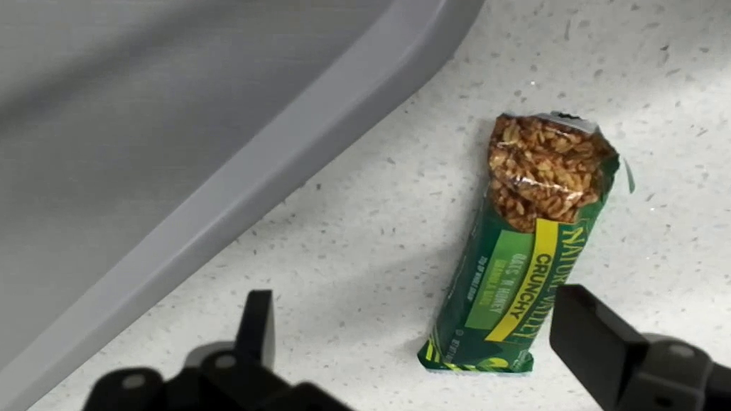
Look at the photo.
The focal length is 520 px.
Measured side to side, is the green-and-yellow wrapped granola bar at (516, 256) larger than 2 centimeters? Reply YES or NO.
YES
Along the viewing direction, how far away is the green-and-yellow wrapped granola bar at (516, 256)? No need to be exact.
About 20 centimeters from the camera.
